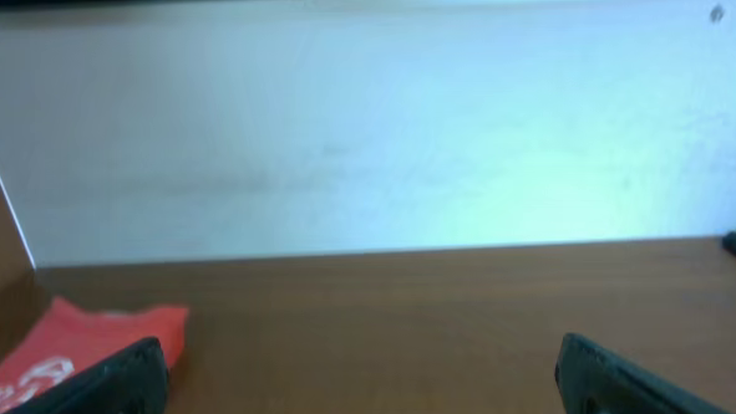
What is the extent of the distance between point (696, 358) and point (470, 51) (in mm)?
444

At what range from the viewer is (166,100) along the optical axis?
57.9cm

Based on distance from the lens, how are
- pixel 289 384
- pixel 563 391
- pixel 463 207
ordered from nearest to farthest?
pixel 563 391, pixel 289 384, pixel 463 207

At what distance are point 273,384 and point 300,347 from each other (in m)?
0.058

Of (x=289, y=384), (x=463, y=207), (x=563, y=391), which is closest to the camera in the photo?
(x=563, y=391)

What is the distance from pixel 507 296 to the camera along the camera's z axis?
522 mm

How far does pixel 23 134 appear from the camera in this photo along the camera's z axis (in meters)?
0.592

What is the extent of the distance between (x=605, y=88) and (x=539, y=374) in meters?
0.420

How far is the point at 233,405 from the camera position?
37.3 cm

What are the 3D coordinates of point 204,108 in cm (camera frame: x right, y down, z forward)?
(-23.6, -14.2, 58.3)

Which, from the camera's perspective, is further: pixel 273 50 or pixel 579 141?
pixel 579 141

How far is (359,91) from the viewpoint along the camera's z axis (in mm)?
578

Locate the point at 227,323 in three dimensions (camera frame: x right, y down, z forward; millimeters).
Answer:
(-173, 144, 493)

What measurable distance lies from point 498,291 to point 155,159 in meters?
0.533

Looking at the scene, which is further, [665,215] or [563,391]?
[665,215]

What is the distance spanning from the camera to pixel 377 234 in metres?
0.656

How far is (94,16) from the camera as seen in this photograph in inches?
21.24

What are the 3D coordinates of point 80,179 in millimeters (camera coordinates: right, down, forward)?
(-444, -42, 617)

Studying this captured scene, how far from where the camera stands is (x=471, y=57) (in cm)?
56.4

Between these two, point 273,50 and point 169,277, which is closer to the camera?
point 273,50

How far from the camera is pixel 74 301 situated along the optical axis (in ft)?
1.821

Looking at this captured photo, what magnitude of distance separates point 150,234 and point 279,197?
22.5cm

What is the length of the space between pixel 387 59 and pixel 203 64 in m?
0.257
